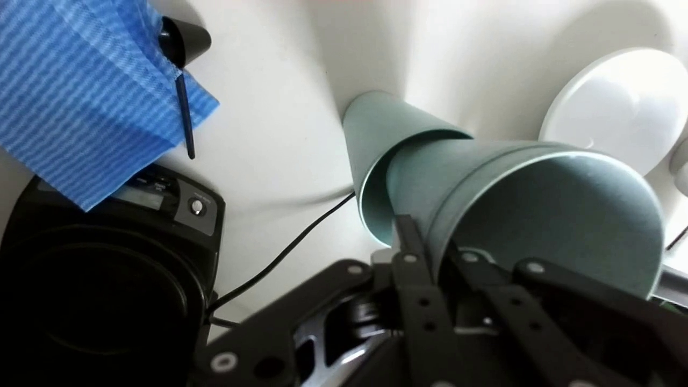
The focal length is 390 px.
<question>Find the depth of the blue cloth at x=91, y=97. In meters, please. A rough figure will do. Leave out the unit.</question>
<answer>0.30</answer>
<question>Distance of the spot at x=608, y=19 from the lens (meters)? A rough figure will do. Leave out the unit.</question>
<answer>0.34</answer>
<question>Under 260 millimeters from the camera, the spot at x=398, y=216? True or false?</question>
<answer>True</answer>
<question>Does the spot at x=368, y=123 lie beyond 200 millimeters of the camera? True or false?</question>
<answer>True</answer>
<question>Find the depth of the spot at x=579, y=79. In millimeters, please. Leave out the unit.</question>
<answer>337</answer>
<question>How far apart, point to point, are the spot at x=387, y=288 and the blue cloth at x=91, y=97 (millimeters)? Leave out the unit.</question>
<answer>294</answer>
